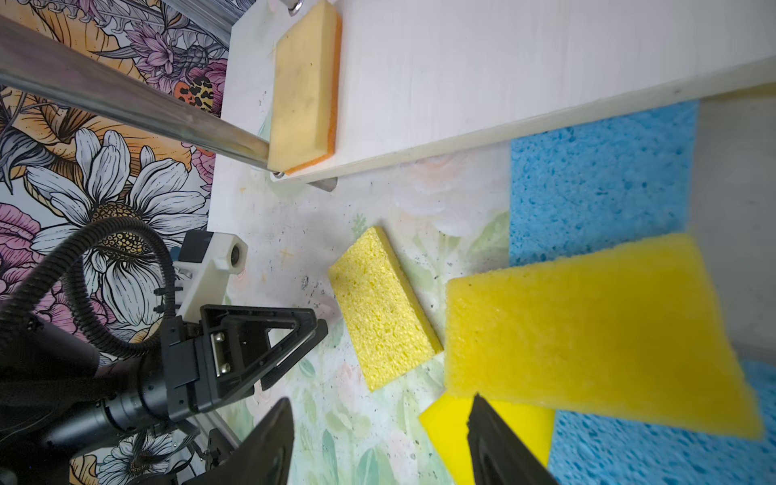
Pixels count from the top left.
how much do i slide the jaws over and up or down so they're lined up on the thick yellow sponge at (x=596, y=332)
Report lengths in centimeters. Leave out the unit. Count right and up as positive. (9.5, 0.5)
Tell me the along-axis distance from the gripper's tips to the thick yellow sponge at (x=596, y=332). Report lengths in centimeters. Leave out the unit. 3.1
